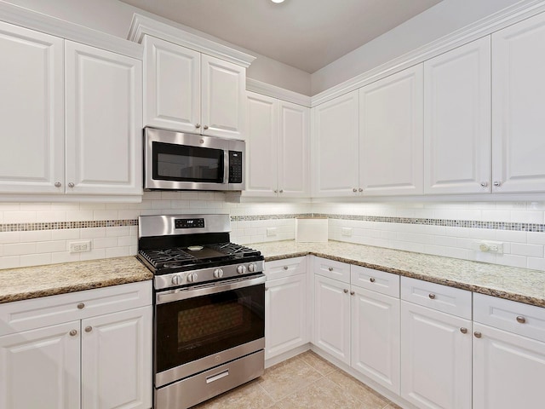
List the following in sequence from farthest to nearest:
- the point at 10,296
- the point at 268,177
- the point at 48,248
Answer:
the point at 268,177
the point at 48,248
the point at 10,296

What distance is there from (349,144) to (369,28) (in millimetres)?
1021

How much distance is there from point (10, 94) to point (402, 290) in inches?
99.9

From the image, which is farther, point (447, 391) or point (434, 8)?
point (434, 8)

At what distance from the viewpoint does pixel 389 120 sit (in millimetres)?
2215

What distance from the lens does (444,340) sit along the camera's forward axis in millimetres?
1616

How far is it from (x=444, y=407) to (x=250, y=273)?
1.39 metres

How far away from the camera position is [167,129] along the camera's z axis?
2016mm

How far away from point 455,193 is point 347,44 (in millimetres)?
1796

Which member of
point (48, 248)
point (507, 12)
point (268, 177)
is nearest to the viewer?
point (507, 12)

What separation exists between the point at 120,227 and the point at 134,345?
0.87m

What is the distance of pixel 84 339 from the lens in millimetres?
1541

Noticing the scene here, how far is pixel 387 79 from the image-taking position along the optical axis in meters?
2.22

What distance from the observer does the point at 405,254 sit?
2.32 meters

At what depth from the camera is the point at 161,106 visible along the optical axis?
1.98m

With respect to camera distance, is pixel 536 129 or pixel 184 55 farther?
pixel 184 55

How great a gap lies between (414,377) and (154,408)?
5.25 feet

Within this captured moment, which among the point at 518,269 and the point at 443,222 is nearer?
the point at 518,269

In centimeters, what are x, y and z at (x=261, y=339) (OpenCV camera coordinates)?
(-9, 101, 216)

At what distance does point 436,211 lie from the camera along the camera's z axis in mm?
2256

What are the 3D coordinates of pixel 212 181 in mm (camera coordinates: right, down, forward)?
(-468, -182, 2238)

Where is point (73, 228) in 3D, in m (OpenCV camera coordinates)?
(-1.38, 0.17, 2.00)

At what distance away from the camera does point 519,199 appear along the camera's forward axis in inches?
63.1
